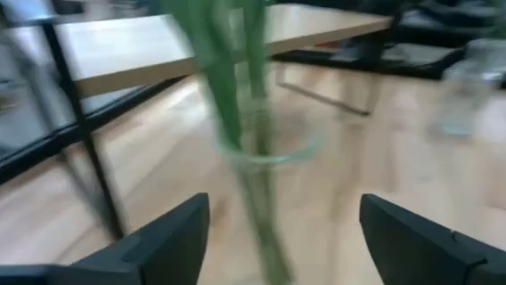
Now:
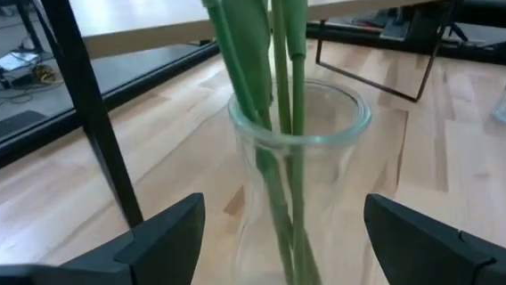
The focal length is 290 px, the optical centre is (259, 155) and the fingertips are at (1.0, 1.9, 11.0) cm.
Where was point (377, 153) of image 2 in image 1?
[336, 164]
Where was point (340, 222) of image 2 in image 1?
[308, 225]
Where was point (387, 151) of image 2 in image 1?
[344, 162]
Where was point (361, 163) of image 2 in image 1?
[322, 173]
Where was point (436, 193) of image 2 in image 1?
[388, 194]
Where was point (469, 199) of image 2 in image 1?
[415, 197]
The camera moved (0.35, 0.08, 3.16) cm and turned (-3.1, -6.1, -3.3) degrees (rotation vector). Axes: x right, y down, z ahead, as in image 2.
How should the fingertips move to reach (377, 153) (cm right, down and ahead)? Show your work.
In image 1: (336, 164)
Lens distortion: small
With the camera's turn undone = (336, 164) rotated by (3.1, 6.1, 3.3) degrees = (370, 154)
Shift in x = 370 − 377 = -7 px, too small to triangulate
Depth by eye ≈ 33.5 cm
Right of the camera = (x − centre x) × depth ÷ focal length = (377 − 259) × 33.5 ÷ 290 = 13.6 cm
Down from the camera = (y − centre y) × depth ÷ focal length = (153 − 155) × 33.5 ÷ 290 = -0.2 cm
From the fingertips = (right, down, depth) − fingertips = (13.6, -0.2, 33.5) − (1.0, 1.9, 11.0) = (12.6, -2.1, 22.5) cm
Would the fingertips close on that exact spot? no
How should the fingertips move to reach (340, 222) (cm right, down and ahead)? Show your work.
In image 1: (308, 225)
Lens distortion: small
With the camera's turn undone = (308, 225) rotated by (3.1, 6.1, 3.3) degrees = (336, 214)
Shift in y = 214 − 222 = -8 px, too small to triangulate
Depth by eye ≈ 27.3 cm
Right of the camera = (x − centre x) × depth ÷ focal length = (340 − 259) × 27.3 ÷ 290 = 7.6 cm
Down from the camera = (y − centre y) × depth ÷ focal length = (222 − 155) × 27.3 ÷ 290 = 6.3 cm
From the fingertips = (right, down, depth) − fingertips = (7.6, 6.3, 27.3) − (1.0, 1.9, 11.0) = (6.6, 4.4, 16.3) cm
Would the fingertips close on that exact spot? no
